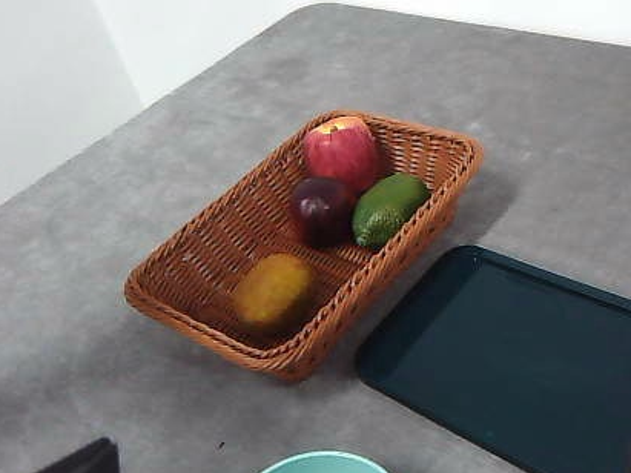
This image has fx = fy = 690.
Prompt: If the camera swivels sideways, in which direction, right or left, does the plate seen at (570, 372) get centred before it is lost?
1. left 2. right
Response: 2

Prompt: To close up the packing gap between the gripper and the yellow-brown fruit, which direction should the yellow-brown fruit be pushed, as seen from the camera, left or right?
1. left 2. right
Response: 2

